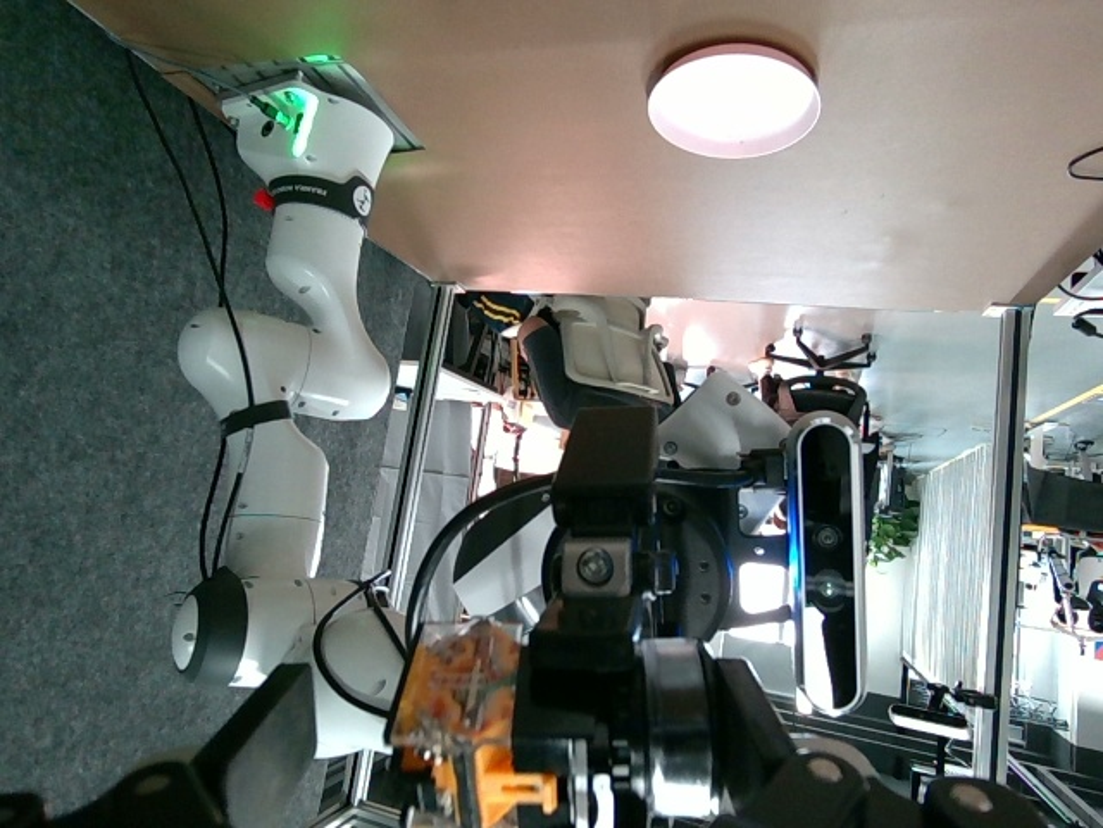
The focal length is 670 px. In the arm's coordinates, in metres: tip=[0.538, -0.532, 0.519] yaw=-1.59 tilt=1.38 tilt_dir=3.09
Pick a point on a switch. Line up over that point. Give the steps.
Switch: pixel (461, 692)
Spot straight below the gripper: (520, 635)
Offset right in the image ≈ -0.011 m
Offset up in the image ≈ 0.015 m, after correcting for the viewing angle (in raw pixels, the point is below the landing spot)
Image right, in the arm's axes = (cos(yaw), sin(yaw)) = (cos(-1.59), sin(-1.59)) = (-0.019, -1.000)
Image up, in the arm's axes = (-sin(yaw), cos(yaw)) = (1.000, -0.019)
Move = offset right * image right + offset up * image up = -0.011 * (-0.019, -1.000) + 0.015 * (1.000, -0.019) = (0.015, 0.011) m
New position = tip + move = (0.538, -0.532) + (0.015, 0.011) = (0.553, -0.521) m
Length of the move = sqrt(0.015^2 + 0.011^2) = 0.019 m
Lined up already (within 0.02 m)? 0.019 < 0.02, so yes
